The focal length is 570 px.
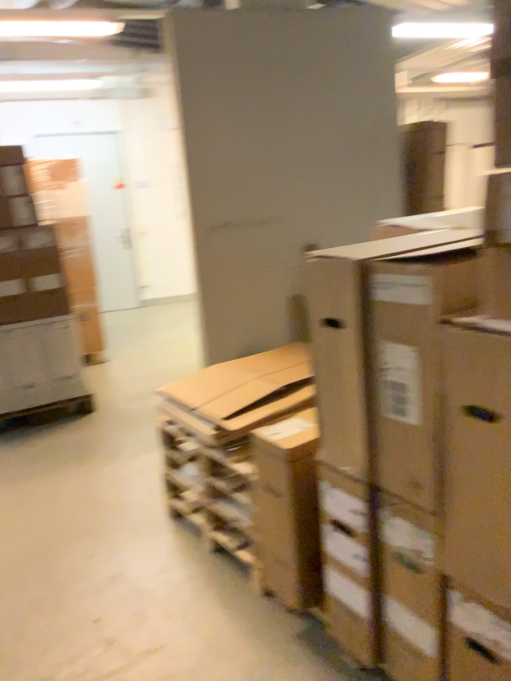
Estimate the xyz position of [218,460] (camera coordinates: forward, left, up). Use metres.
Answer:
(2.53, 0.16, -0.57)

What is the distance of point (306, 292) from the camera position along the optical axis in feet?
11.5

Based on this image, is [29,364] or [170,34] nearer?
[170,34]

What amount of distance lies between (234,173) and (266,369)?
1286 millimetres

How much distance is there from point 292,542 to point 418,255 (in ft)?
3.71

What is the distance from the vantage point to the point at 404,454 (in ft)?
4.88

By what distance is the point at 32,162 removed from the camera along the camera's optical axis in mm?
3754

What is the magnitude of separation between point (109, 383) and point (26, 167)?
1790mm

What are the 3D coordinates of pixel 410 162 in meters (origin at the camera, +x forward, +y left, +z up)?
(3.55, -0.98, 1.07)

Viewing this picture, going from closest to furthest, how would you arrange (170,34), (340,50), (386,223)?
(386,223), (170,34), (340,50)

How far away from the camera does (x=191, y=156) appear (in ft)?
10.6

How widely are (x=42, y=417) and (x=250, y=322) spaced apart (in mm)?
1736

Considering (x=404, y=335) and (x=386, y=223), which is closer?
(x=404, y=335)

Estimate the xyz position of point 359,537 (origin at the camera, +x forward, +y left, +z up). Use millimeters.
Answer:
(1713, -317, -618)

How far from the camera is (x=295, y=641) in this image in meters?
1.97

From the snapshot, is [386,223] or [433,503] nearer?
[433,503]

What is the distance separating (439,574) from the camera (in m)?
1.46

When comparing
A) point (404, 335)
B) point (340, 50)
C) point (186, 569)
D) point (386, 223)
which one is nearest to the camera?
point (404, 335)

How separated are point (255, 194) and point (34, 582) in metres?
2.33

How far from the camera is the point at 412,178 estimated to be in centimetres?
357

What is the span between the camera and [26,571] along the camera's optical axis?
2445 millimetres

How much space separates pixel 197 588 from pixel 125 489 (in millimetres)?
927

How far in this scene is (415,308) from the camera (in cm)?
137
